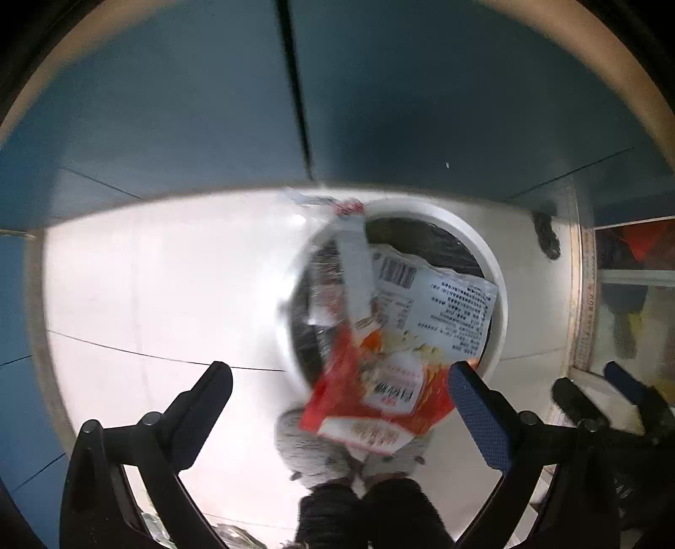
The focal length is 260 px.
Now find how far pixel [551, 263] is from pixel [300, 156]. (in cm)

59.8 cm.

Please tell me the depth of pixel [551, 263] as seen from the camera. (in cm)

47.4 cm.

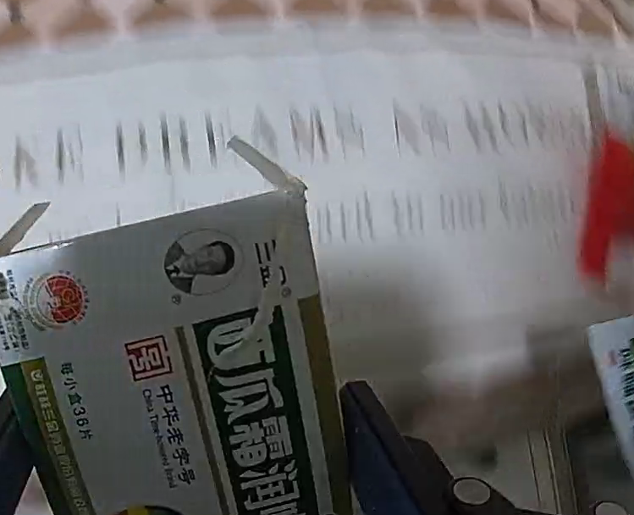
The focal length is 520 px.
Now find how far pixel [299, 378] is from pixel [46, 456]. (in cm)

5.4 cm.

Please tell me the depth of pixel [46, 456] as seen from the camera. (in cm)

9.1 cm.

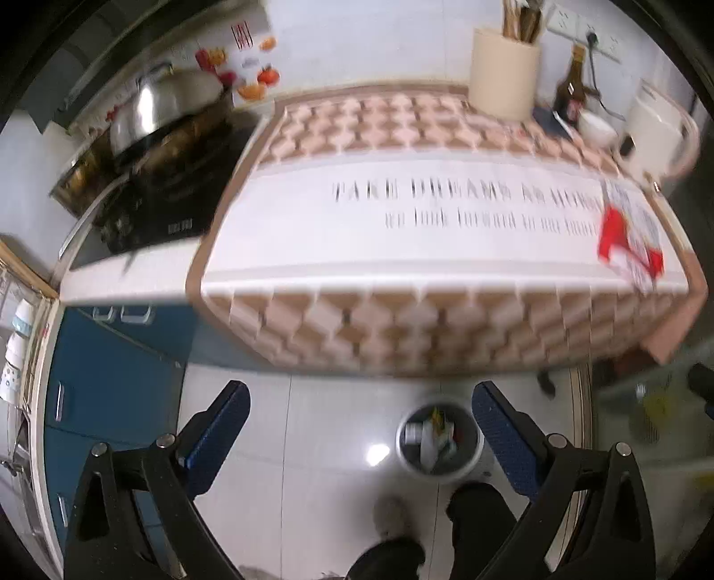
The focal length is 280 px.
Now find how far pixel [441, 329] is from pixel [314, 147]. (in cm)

38.7 cm.

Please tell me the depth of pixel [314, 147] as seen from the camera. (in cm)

44.3 cm.

